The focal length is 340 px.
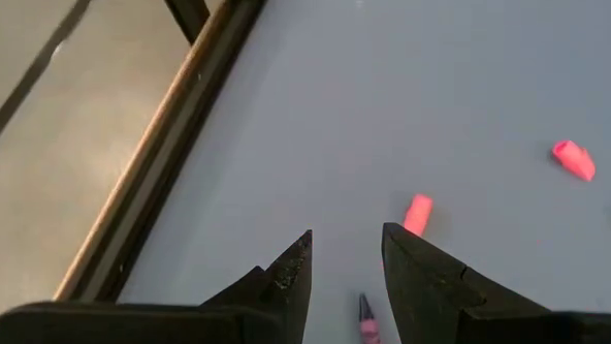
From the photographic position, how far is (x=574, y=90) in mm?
209

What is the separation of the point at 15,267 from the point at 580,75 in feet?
4.452

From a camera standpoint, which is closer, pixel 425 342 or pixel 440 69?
pixel 425 342

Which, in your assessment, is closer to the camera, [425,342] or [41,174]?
[425,342]

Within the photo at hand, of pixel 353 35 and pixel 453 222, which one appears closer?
pixel 453 222

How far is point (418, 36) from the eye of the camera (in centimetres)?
23.3

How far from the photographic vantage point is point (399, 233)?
9.4cm

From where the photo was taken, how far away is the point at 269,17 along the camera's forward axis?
0.250 meters

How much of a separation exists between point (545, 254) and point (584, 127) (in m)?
0.085

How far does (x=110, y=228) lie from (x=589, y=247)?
262 mm

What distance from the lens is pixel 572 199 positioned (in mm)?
185

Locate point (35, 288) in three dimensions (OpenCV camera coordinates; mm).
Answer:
(-794, 343, 971)

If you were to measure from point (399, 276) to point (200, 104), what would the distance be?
172mm

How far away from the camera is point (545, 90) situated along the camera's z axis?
210mm

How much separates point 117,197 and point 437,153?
7.45 inches

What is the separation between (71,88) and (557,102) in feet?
4.720

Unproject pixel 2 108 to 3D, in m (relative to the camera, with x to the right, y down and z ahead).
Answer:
(-1.062, -0.220, 1.176)

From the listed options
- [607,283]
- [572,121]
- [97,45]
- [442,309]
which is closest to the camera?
[442,309]

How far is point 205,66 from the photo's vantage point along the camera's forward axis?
22.0 cm

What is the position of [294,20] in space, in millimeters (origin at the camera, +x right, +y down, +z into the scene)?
(-8, -111, 247)

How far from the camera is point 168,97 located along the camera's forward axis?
211mm

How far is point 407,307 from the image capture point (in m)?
0.082

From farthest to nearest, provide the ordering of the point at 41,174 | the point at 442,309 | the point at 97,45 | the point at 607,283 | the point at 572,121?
the point at 97,45 → the point at 41,174 → the point at 572,121 → the point at 607,283 → the point at 442,309
